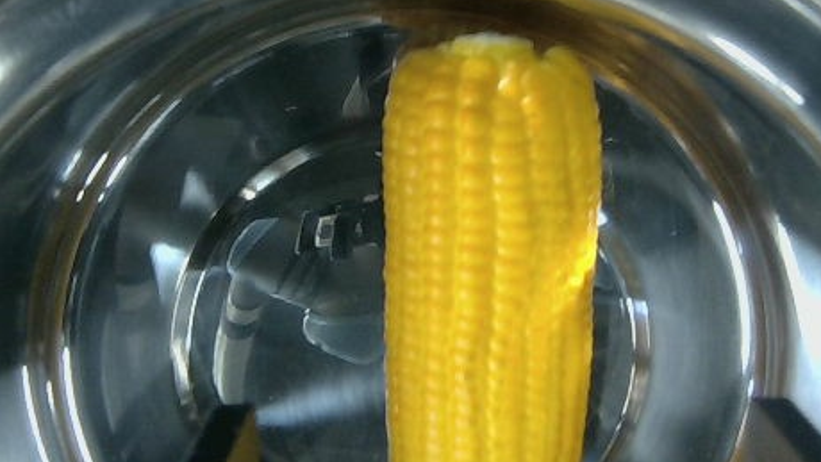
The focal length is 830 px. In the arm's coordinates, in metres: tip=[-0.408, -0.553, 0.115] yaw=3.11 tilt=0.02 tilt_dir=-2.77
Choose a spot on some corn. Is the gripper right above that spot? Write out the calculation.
Corn: pixel (491, 132)
Where the gripper would land: (487, 383)
Offset right in the image ~ 0.001 m
Offset up in the image ~ 0.054 m
Image right, in the arm's axes = (cos(yaw), sin(yaw)) = (cos(3.11), sin(3.11)) = (-1.000, 0.032)
Image up, in the arm's axes = (-sin(yaw), cos(yaw)) = (-0.032, -1.000)
Move = offset right * image right + offset up * image up = 0.001 * (-1.000, 0.032) + 0.054 * (-0.032, -1.000) = (-0.003, -0.054) m
New position = tip + move = (-0.408, -0.553) + (-0.003, -0.054) = (-0.411, -0.607) m
Distance to move = sqrt((-0.003)**2 + (-0.054)**2) = 0.054 m
Lined up (within 0.02 m)? 0.054 >= 0.02, so no
